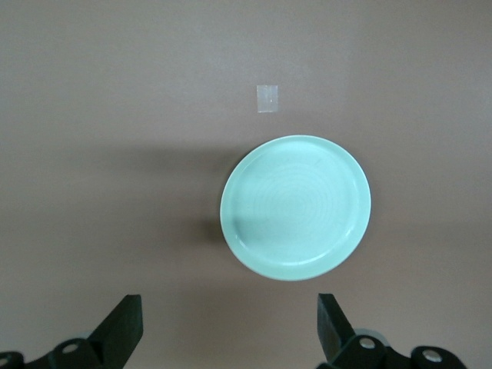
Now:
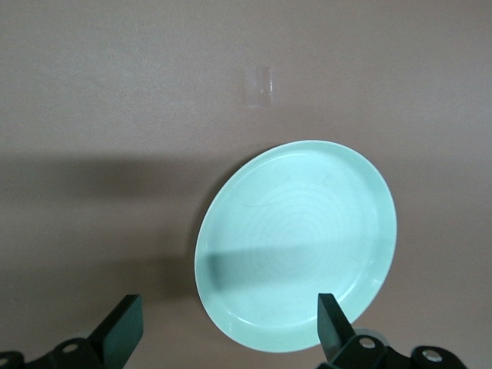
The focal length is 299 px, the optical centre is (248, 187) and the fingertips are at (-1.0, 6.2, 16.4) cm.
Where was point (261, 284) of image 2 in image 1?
[268, 233]
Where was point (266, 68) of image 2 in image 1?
[274, 85]
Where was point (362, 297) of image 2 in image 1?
[344, 251]
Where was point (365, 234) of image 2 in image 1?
[347, 205]
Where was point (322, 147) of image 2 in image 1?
[312, 140]
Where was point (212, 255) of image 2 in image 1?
[232, 210]
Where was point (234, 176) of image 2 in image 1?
[246, 157]
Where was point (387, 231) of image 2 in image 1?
[363, 203]
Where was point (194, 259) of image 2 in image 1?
[220, 212]
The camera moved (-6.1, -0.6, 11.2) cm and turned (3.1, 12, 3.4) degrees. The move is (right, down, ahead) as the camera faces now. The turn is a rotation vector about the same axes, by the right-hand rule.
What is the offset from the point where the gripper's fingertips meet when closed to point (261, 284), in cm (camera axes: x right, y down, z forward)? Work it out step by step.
In image 1: (268, 233)
Lens distortion: small
With the camera's turn undone = (268, 233) rotated by (-3.1, -12, -3.4) degrees = (208, 251)
Disparity in x = 208 - 261 = -53 px
Pixels from centre = 208 - 248 = -40 px
Depth = (focal length * move right - pixels from centre * move ahead) / disparity = (299 * (-6.1) - (-40) * 11.2) / (-53) = (-1823.9 - (-448)) / (-53) = -1375.9 / (-53) = 26.0 cm
Right of the camera = (x - centre x) * depth / focal length = (261 - 248) * 26.0 / 299 = 1.1 cm
Down from the camera = (y - centre y) * depth / focal length = (284 - 187) * 26.0 / 299 = 8.4 cm
Offset = (right, down, depth) - fingertips = (1.1, 8.4, 26.0) - (-1.0, 6.2, 16.4) = (2.1, 2.2, 9.6) cm
Is that point where the fingertips would close? no
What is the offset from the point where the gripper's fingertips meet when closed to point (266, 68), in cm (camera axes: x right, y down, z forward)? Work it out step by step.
In image 1: (274, 85)
Lens distortion: small
With the camera's turn undone = (274, 85) rotated by (-3.1, -12, -3.4) degrees = (206, 103)
Disparity in x = 206 - 266 = -60 px
Pixels from centre = 206 - 248 = -42 px
Depth = (focal length * move right - pixels from centre * move ahead) / disparity = (299 * (-6.1) - (-42) * 11.2) / (-60) = (-1823.9 - (-470.4)) / (-60) = -1353.5 / (-60) = 22.6 cm
Right of the camera ≈ 1.4 cm
Down from the camera ≈ -9.1 cm
Offset = (right, down, depth) - fingertips = (1.4, -9.1, 22.6) - (-1.0, 6.2, 16.4) = (2.4, -15.3, 6.2) cm
Is that point where the fingertips would close? no
